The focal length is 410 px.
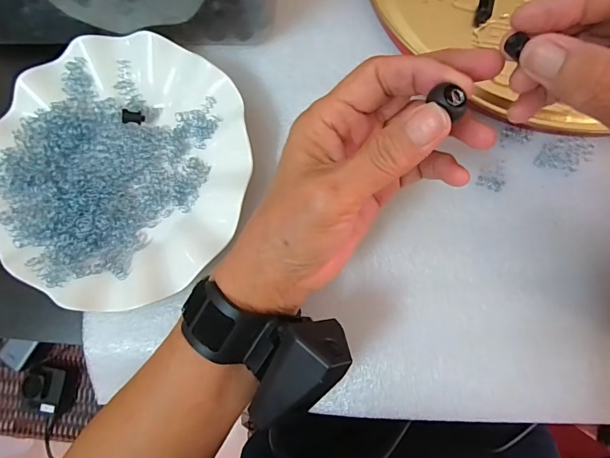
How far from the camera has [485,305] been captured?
0.258 m

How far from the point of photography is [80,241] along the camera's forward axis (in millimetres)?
281

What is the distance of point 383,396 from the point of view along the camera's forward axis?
0.860ft

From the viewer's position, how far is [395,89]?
19.1 cm

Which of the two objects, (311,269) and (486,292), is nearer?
(311,269)

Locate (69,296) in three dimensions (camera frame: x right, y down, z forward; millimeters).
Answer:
(-155, 45, 275)

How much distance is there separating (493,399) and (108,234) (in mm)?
274

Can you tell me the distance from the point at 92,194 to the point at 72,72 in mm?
87

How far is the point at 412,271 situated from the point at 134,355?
0.199m

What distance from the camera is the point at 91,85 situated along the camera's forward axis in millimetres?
296

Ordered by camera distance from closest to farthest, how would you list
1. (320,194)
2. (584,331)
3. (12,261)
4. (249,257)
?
1. (320,194)
2. (249,257)
3. (584,331)
4. (12,261)

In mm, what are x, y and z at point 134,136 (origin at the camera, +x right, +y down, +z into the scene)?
(-120, -65, 292)

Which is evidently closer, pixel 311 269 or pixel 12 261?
pixel 311 269

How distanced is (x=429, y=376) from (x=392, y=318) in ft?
0.140

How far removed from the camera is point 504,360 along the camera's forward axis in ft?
0.834

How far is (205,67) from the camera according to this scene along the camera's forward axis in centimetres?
27.3

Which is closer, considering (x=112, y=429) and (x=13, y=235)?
(x=112, y=429)

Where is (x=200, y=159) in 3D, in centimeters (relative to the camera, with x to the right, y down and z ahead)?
(-7.1, -4.8, 28.4)

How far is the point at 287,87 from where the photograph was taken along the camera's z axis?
0.290 meters

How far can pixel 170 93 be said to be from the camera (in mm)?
287

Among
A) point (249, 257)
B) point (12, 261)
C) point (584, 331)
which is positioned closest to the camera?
point (249, 257)

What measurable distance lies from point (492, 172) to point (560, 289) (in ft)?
0.280

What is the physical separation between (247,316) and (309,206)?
0.075 m
